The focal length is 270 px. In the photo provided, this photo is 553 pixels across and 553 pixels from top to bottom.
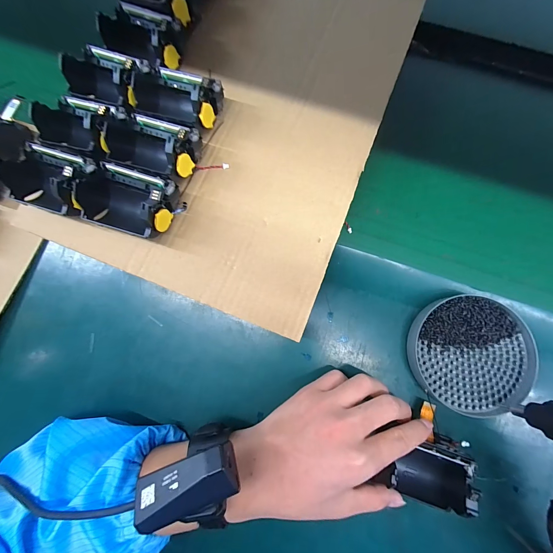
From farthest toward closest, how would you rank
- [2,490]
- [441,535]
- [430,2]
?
[430,2], [441,535], [2,490]

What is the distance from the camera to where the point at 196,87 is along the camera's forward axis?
0.23 m

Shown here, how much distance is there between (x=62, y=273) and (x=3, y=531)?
21.8 centimetres

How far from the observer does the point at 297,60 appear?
294 mm

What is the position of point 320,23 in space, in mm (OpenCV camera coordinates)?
(48, -279, 301)

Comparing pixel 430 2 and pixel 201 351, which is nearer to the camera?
pixel 201 351

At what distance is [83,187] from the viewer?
227mm

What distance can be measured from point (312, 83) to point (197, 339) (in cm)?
29.7

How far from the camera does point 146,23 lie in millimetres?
273

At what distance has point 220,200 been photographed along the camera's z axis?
0.26 meters

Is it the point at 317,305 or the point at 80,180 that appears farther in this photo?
the point at 317,305

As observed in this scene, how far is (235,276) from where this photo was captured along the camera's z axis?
244 mm

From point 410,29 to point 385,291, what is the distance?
0.29 m

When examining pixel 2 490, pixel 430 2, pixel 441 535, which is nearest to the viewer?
pixel 2 490

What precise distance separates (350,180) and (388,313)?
0.473 ft

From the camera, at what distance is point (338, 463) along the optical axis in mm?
204

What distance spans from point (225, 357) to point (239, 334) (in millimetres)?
28

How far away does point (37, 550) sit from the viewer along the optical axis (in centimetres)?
19.5

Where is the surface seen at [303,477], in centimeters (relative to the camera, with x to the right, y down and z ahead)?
(2.0, 15.2, 20.6)

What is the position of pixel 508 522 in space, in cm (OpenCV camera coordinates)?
(22.3, 23.6, 26.1)

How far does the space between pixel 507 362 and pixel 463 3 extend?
589 mm

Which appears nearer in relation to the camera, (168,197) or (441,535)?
(168,197)

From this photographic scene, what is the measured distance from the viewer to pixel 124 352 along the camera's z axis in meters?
0.29
